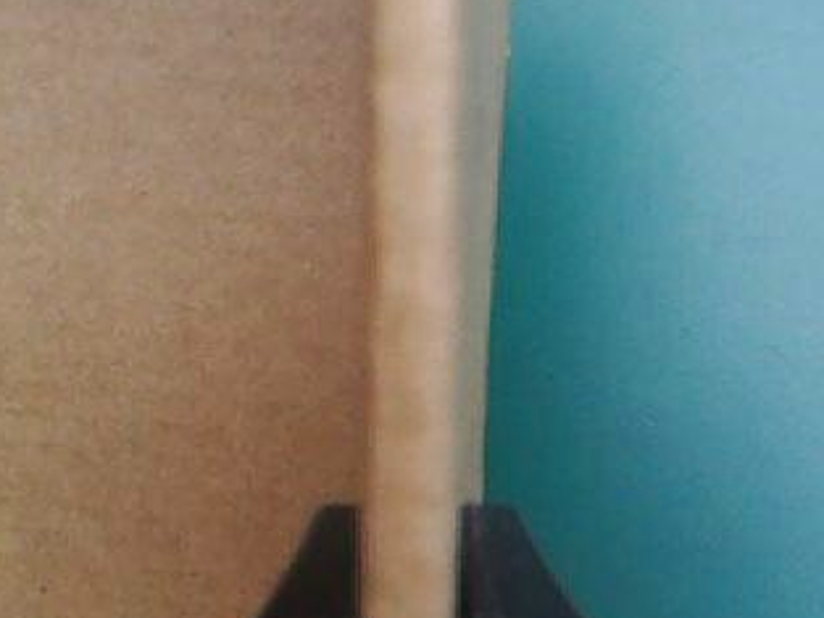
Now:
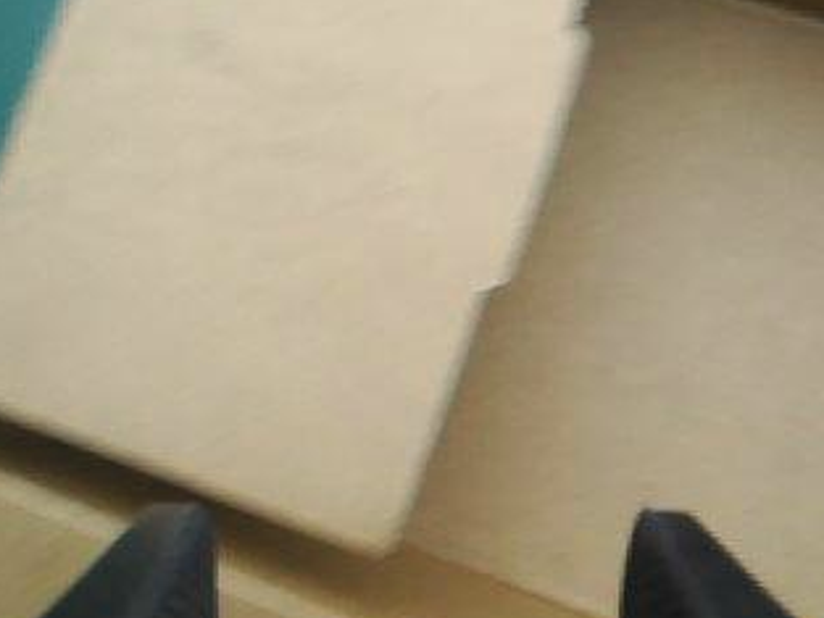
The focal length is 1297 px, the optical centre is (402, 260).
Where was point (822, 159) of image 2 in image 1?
out of view
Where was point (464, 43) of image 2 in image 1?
out of view
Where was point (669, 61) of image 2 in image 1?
out of view
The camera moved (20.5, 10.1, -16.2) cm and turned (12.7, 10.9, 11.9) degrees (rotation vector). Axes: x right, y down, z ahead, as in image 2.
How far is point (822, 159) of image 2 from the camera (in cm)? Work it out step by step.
In image 1: out of view, so can't triangulate
Depth by eye ≈ 36.5 cm
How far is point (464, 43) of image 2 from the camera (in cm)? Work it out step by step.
In image 1: out of view, so can't triangulate
Depth by eye ≈ 26.4 cm
